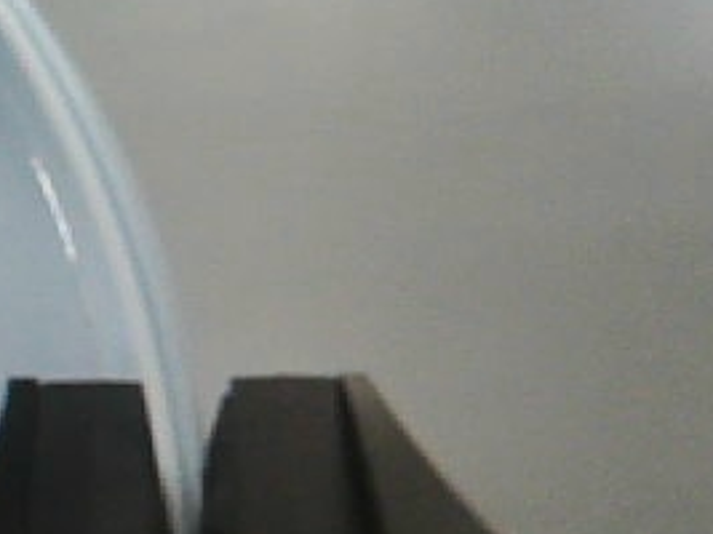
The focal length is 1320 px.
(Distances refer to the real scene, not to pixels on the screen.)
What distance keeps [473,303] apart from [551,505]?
29.9 centimetres

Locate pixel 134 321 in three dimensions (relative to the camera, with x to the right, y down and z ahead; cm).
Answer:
(-2.0, 0.5, 11.7)

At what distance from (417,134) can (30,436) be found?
1759 mm

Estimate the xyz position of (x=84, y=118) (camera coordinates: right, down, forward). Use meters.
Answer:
(-0.026, -0.014, 0.124)

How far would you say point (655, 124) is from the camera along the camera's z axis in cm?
177.7

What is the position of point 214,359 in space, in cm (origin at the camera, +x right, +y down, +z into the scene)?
(-16.7, 10.9, 156.9)

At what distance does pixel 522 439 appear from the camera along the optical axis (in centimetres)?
141.9

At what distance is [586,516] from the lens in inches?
52.62

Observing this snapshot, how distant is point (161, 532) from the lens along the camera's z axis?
9.3cm

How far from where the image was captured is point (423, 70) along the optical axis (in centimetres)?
197.1

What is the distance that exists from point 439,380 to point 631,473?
230mm

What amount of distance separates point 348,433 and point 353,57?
6.410ft

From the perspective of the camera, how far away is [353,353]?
5.073ft

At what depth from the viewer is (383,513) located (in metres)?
0.093

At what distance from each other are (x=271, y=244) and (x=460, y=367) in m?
0.338

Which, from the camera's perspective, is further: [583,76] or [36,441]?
[583,76]

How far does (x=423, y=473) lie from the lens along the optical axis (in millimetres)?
104

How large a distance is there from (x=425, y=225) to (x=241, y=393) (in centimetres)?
158.5

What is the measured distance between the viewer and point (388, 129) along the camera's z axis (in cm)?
186.9
